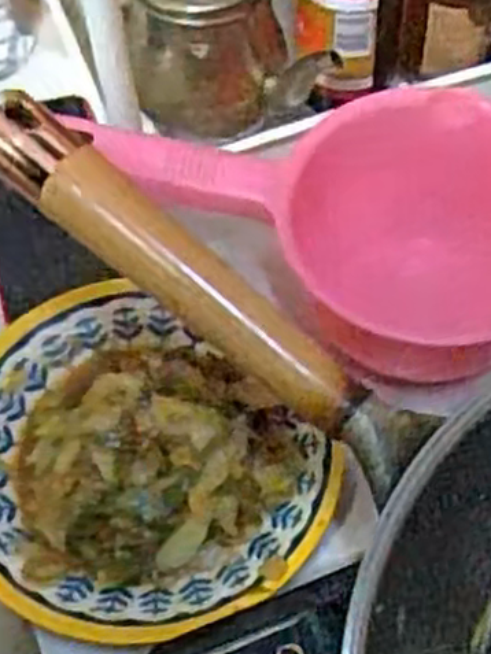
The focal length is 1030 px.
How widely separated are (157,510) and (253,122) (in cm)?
26.0

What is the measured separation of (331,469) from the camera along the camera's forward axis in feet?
1.641

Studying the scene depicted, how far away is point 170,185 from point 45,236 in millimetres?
257

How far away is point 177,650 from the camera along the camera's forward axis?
449 mm

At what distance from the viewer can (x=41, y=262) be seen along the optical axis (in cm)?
76.8

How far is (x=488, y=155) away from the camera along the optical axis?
56.3 cm

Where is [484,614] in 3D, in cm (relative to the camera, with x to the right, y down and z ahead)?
(10.3, 12.4, 42.7)

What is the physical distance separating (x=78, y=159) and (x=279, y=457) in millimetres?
189

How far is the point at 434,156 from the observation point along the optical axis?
1.870 ft

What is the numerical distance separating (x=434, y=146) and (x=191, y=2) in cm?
15.0

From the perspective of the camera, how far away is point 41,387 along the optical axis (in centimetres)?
55.6

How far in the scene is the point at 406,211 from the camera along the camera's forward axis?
59.0 cm

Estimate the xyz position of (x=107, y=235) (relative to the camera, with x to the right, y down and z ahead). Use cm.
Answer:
(-5.3, -3.5, 41.3)

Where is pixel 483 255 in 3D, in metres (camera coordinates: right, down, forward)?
(0.138, -0.041, 0.590)

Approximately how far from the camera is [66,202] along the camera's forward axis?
407mm

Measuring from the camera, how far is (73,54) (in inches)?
26.86

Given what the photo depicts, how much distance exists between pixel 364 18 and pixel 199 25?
96 millimetres

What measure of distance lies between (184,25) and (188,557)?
0.282 m
